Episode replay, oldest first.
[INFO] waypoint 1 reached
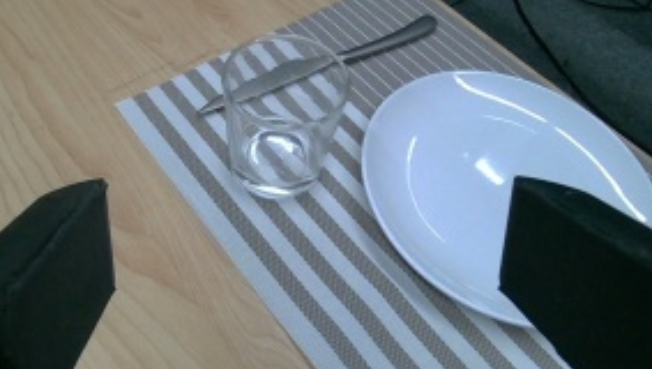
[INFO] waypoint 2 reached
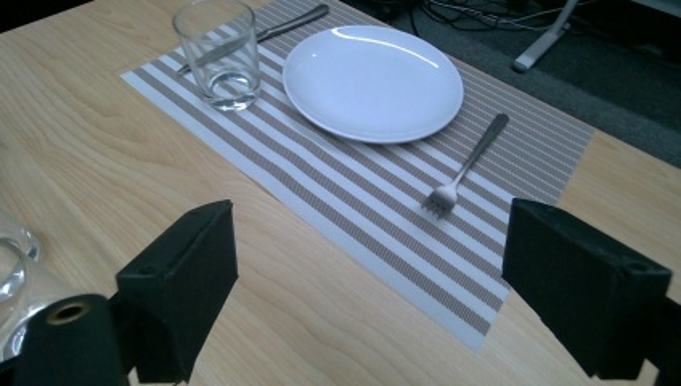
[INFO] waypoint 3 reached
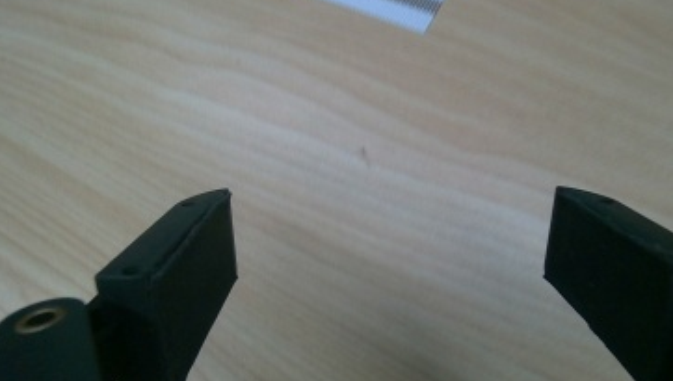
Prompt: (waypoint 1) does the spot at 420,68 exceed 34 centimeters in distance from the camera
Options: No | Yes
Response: Yes

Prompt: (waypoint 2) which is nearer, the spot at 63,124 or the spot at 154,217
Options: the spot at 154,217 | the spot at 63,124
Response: the spot at 154,217

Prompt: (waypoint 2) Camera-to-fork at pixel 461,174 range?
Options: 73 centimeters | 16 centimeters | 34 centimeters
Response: 34 centimeters

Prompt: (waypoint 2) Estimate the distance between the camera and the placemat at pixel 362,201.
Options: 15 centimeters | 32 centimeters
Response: 32 centimeters

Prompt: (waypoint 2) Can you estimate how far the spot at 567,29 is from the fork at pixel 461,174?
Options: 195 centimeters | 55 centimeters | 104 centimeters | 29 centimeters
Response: 195 centimeters

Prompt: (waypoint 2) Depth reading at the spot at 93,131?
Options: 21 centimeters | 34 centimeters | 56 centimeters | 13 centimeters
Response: 34 centimeters

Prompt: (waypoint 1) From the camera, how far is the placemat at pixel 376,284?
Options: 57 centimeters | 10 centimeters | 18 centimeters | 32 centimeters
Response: 32 centimeters

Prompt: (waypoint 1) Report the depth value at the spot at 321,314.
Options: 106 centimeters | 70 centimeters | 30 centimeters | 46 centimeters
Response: 30 centimeters

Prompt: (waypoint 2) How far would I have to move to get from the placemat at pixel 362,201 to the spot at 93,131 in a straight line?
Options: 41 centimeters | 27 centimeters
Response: 27 centimeters

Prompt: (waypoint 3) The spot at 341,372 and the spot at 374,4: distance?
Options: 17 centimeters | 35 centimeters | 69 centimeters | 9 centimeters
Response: 17 centimeters

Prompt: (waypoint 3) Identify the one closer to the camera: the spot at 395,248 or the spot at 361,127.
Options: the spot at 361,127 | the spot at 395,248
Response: the spot at 395,248

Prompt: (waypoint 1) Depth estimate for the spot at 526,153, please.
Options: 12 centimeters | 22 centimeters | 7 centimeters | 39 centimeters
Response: 39 centimeters

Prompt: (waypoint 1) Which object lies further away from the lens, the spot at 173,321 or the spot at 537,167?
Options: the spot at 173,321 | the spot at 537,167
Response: the spot at 537,167

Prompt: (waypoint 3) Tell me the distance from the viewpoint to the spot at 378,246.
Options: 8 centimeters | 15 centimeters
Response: 15 centimeters

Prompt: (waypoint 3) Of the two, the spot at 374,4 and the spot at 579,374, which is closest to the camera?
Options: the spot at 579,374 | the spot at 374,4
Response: the spot at 579,374

